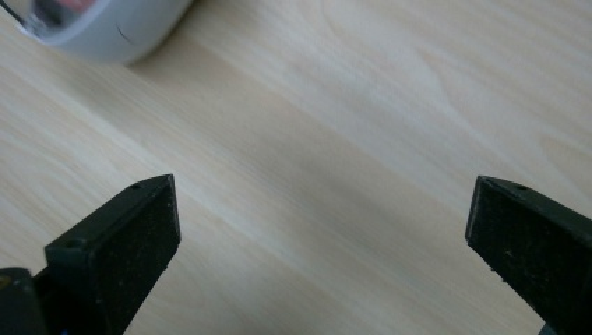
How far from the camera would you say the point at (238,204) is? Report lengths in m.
0.184 metres
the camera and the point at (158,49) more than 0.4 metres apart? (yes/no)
no
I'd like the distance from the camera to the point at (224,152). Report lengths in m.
0.186 metres
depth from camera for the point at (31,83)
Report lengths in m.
0.196 metres
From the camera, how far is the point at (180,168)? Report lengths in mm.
187 millimetres
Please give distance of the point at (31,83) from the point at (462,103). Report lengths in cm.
27.2 centimetres
